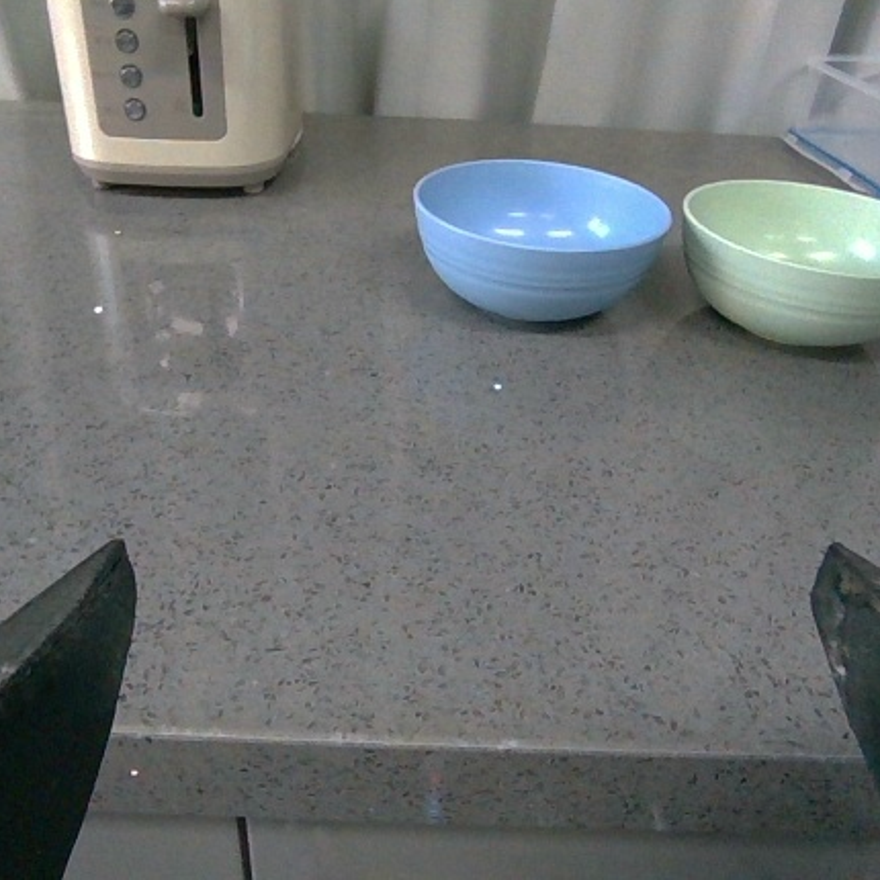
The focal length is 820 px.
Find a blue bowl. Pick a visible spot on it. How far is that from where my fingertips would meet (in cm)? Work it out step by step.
Where the fingertips would meet: pixel (462, 573), depth: about 10.2 cm
Blue bowl: pixel (498, 254), depth: about 37.7 cm
Ahead = object depth - fingertip depth = 37.7 - 10.2 = 27.5 cm
Right of the fingertips: about 4.1 cm
Down from the fingertips: about -8.9 cm
Straight-line distance = sqrt(ahead^2 + right^2 + down^2) = sqrt(27.5^2 + 4.1^2 + (-8.9)^2) = 29.2 cm
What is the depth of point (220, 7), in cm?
49.9
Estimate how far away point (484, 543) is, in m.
0.29
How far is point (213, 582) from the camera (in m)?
0.27
